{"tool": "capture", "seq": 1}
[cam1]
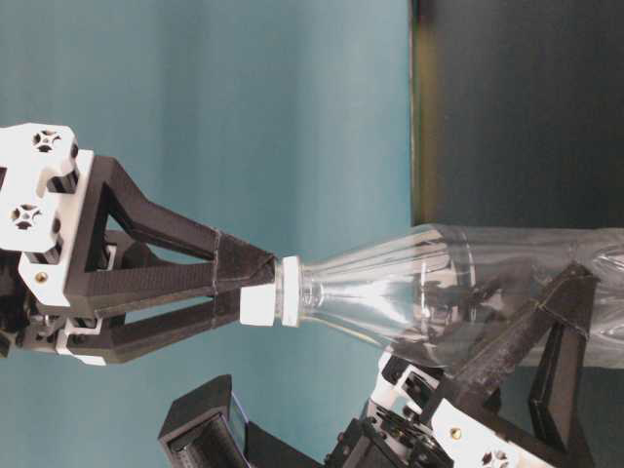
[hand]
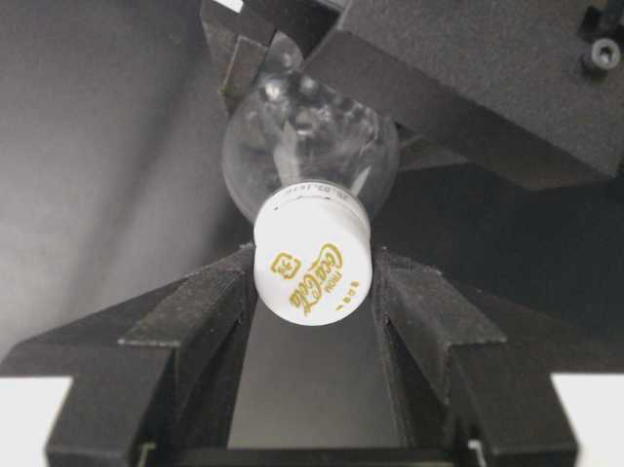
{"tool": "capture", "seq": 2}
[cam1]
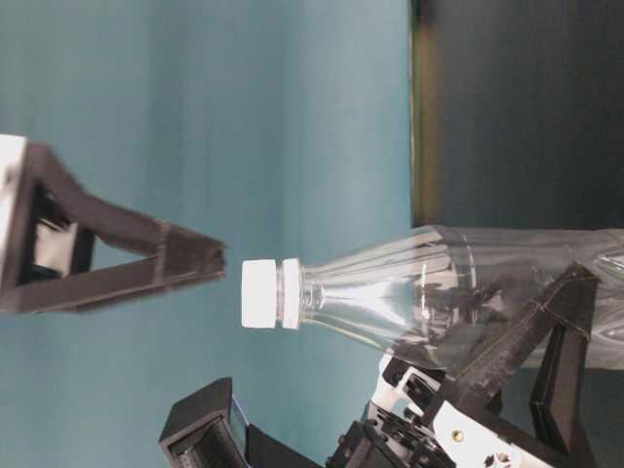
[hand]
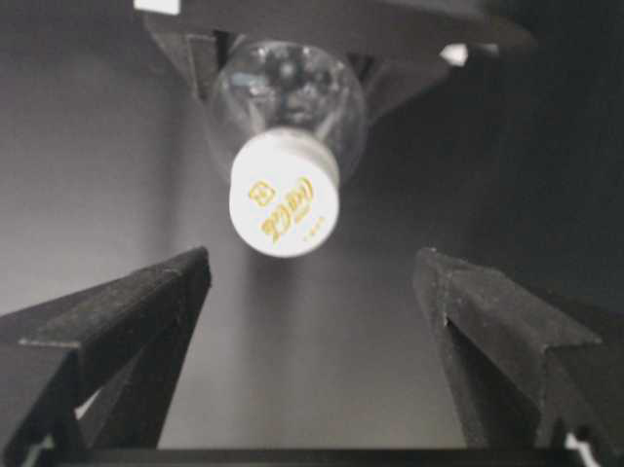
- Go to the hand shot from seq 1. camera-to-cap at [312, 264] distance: 15.2 cm
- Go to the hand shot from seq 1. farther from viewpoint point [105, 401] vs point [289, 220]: point [289, 220]
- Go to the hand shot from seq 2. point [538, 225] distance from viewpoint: 39.2 cm
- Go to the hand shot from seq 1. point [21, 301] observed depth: 38.9 cm
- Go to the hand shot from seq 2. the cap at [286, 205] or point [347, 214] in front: the cap at [286, 205]
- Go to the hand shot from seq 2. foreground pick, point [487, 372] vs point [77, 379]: point [77, 379]
